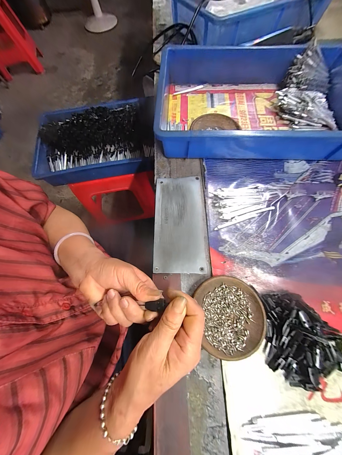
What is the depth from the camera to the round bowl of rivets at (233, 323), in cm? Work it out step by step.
Edge pixels: (229, 276), (229, 361)
Physical size across the line of sight ≈ 13.7 cm
Apparent size = 361 − 276 = 85 px
Focal length ≈ 160 px
Distance from the camera = focal length × physical size / apparent size = 160 × 13.7 / 85 = 25.8 cm
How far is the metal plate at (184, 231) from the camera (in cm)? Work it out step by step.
Edge pixels: (184, 177), (181, 274)
Physical size across the line of sight ≈ 19.1 cm
Apparent size = √((184 − 181)² + (274 − 177)²) = 97 px
Distance from the camera = focal length × physical size / apparent size = 160 × 19.1 / 97 = 31.5 cm
